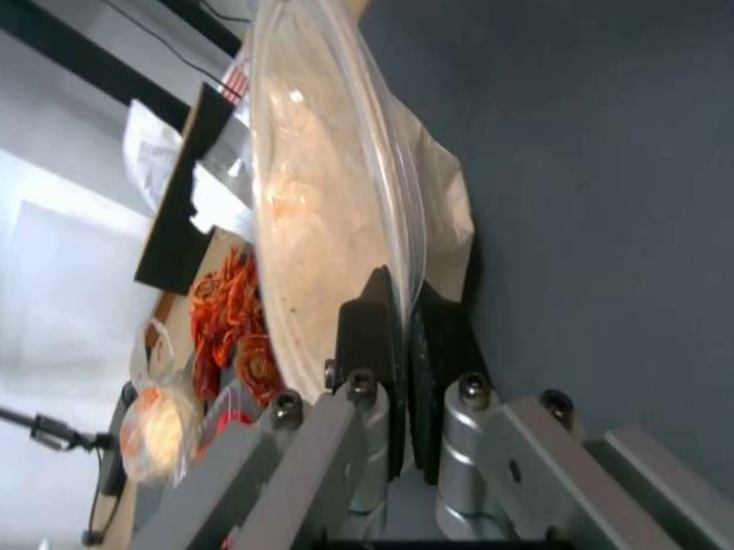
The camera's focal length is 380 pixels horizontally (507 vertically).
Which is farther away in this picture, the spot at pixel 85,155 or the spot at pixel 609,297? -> spot at pixel 85,155
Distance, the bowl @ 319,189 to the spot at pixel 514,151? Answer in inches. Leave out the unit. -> 4
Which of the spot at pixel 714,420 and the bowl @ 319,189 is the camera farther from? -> bowl @ 319,189
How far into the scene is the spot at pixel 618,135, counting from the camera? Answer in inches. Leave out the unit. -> 6
